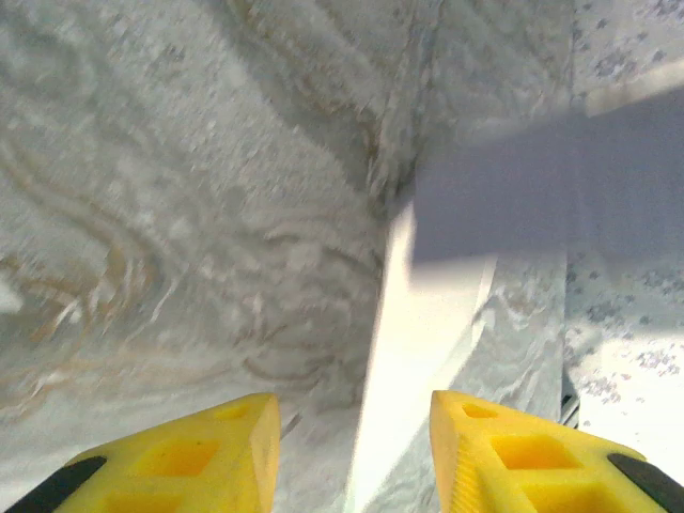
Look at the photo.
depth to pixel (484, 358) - 15 in
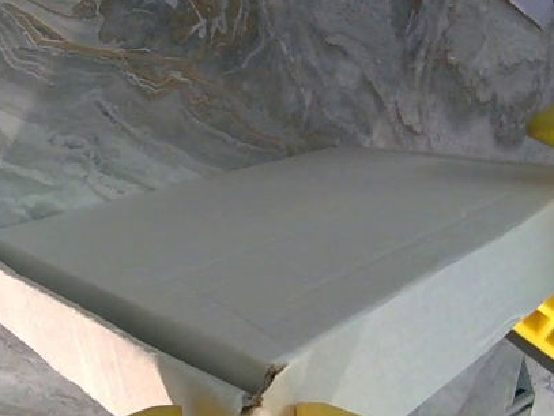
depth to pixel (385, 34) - 13 in
